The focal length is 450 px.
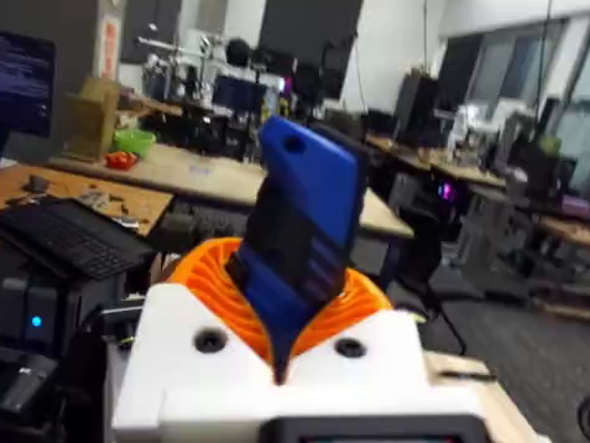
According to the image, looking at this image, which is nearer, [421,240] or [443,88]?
[421,240]

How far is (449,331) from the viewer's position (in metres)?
2.86

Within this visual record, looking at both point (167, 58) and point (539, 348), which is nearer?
point (539, 348)

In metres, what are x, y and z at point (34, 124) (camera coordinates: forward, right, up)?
(1.715, -1.028, 0.383)

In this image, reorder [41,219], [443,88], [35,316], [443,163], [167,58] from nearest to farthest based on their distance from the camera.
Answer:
[41,219]
[35,316]
[443,163]
[167,58]
[443,88]

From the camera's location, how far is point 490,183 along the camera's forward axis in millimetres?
4043

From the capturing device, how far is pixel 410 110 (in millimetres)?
6432

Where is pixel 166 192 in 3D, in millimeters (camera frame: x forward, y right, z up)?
(2147, -621, 140)

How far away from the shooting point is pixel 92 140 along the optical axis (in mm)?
2266

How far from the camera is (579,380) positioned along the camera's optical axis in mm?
2749

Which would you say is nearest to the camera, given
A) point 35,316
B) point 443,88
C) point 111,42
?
point 35,316

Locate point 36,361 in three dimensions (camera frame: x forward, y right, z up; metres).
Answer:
(0.372, -0.219, -0.120)

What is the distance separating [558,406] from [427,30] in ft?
20.06

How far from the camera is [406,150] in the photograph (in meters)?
5.75

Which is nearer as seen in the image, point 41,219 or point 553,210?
point 41,219

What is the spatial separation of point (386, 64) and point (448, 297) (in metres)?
5.43

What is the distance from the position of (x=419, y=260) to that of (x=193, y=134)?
1.72 metres

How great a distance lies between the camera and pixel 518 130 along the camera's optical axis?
14.371 feet

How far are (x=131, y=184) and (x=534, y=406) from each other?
2.28 meters

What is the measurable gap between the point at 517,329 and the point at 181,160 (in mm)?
2527

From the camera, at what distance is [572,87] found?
5465mm

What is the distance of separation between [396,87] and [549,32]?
213.4cm

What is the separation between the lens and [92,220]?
1.19m
